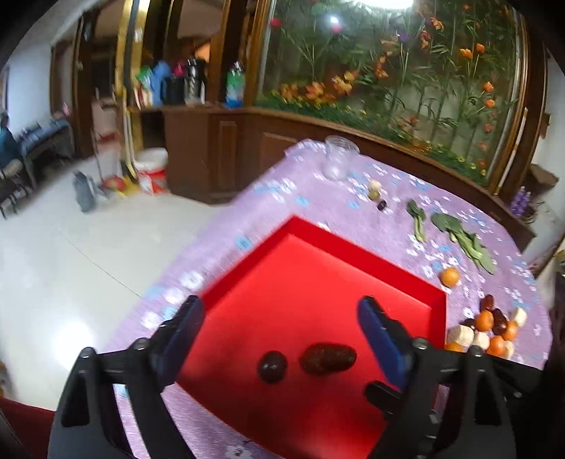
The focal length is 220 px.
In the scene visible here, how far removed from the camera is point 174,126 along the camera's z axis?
1280 millimetres

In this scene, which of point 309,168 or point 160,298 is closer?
point 160,298

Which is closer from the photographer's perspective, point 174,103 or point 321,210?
point 321,210

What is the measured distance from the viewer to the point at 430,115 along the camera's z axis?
100.8 cm

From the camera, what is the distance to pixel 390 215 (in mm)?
399

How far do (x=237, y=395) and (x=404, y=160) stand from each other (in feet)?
4.575

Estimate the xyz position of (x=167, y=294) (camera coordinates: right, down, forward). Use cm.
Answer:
(-11.4, 6.3, 18.7)

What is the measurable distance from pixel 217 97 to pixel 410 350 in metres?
1.606

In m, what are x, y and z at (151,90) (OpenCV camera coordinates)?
(-0.972, -1.049, 1.161)

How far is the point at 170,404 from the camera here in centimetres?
11.5

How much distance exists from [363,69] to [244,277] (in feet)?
4.420

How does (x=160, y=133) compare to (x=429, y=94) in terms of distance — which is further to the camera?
(x=160, y=133)

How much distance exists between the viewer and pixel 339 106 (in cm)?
117.3

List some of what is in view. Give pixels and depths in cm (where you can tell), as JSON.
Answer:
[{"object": "red tray", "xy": [353, 247], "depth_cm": 26.4}, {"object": "clear plastic cup", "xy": [339, 157]}, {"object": "dark red date", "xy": [327, 358], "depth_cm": 14.1}, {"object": "dark round plum", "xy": [272, 366], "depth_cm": 14.4}]

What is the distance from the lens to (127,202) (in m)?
1.502

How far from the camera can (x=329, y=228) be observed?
0.336 meters

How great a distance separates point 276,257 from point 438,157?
4.610 feet

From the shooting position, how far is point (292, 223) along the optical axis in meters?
0.292
